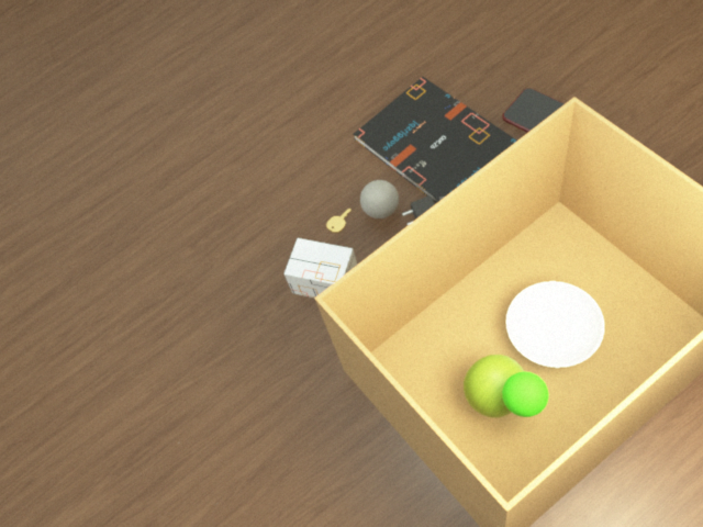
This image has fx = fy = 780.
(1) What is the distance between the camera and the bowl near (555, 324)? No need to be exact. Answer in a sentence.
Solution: From the viewpoint of this photo, the bowl near (555, 324) is 104 cm away.
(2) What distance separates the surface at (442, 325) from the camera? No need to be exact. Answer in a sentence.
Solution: The surface at (442, 325) is at a depth of 107 cm.
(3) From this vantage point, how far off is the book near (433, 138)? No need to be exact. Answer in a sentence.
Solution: The range from the camera to the book near (433, 138) is 121 cm.
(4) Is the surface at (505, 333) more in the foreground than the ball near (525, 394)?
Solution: no
